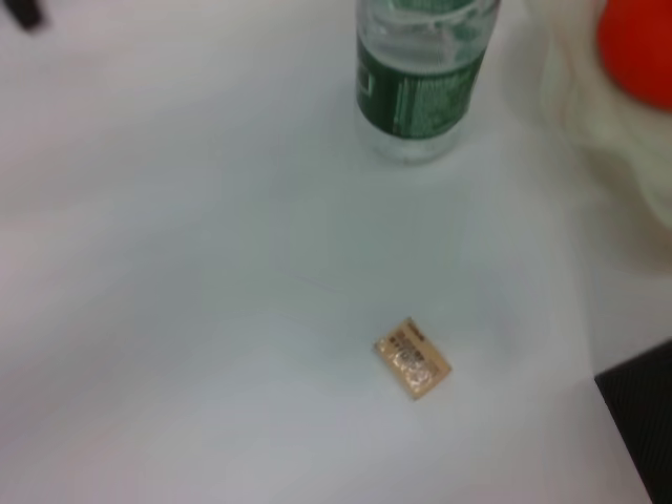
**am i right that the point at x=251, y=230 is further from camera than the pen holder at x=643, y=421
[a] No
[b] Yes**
b

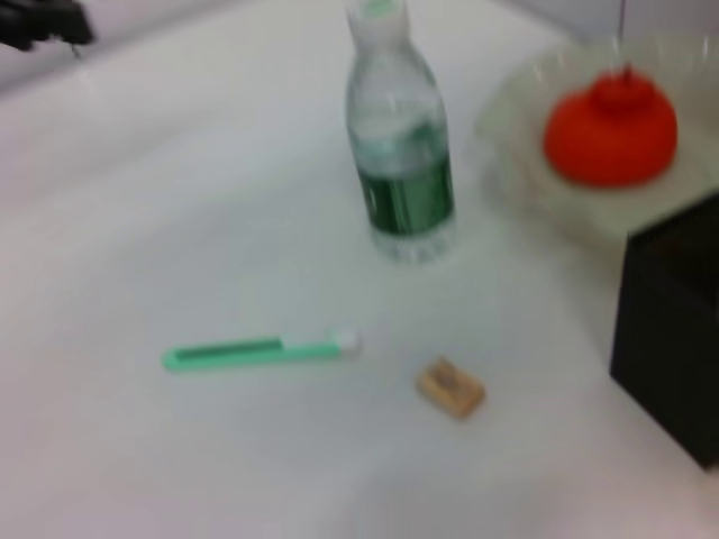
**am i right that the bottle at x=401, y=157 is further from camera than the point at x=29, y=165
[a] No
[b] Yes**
a

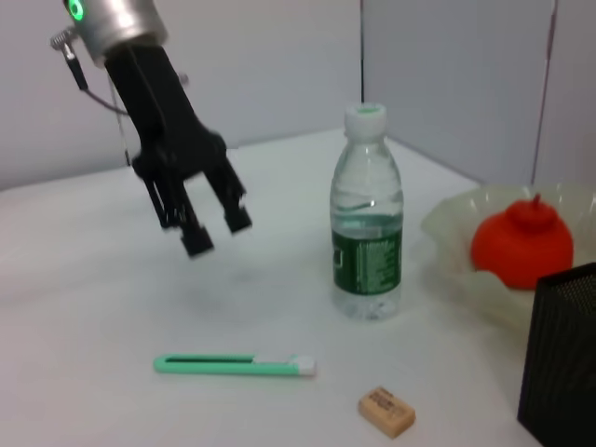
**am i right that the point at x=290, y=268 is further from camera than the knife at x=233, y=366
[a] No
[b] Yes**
b

